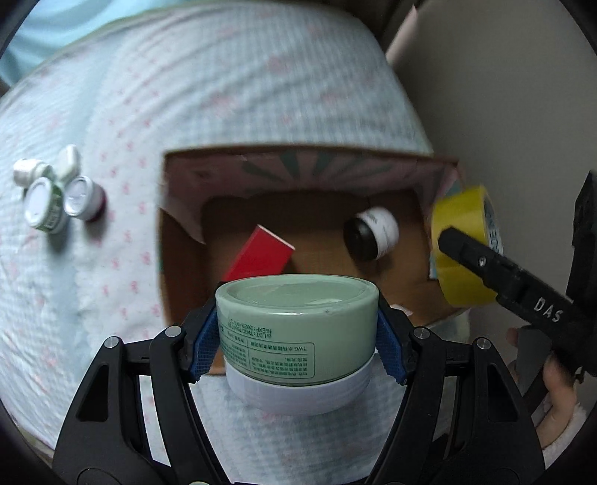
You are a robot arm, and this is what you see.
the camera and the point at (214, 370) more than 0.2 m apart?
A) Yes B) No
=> B
